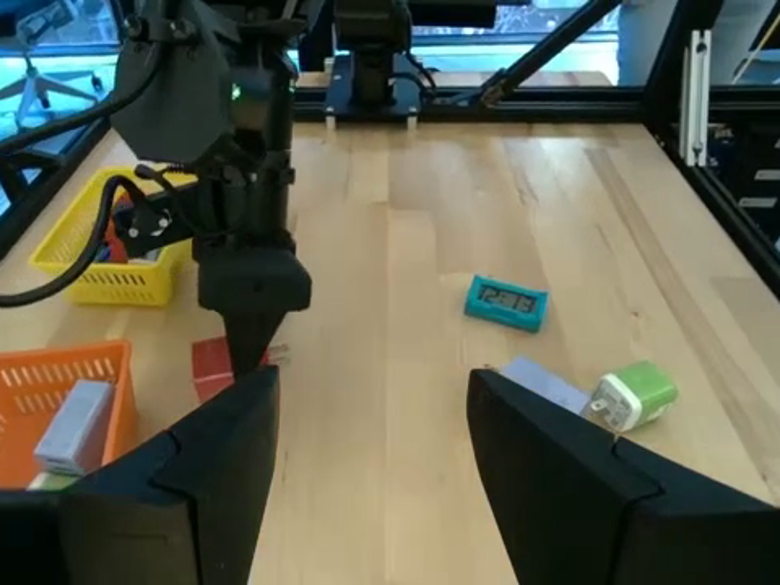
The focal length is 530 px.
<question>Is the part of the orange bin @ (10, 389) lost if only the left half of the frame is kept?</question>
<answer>No.</answer>
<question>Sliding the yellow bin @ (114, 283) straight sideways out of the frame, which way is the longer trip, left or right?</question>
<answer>Right.</answer>
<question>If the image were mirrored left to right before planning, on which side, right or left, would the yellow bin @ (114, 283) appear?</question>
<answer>Right.</answer>
